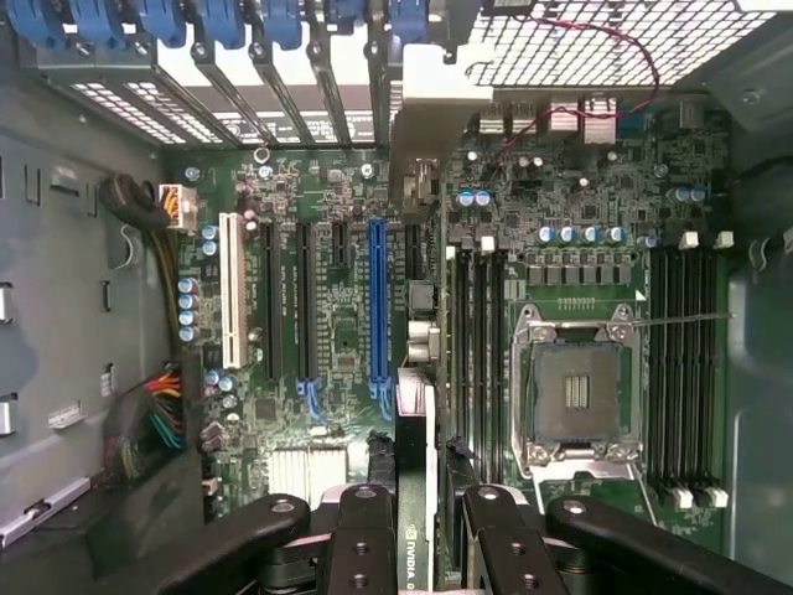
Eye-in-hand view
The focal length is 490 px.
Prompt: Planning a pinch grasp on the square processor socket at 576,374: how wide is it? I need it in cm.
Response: About 5.0 cm

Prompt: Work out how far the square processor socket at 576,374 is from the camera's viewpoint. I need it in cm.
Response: About 28.5 cm

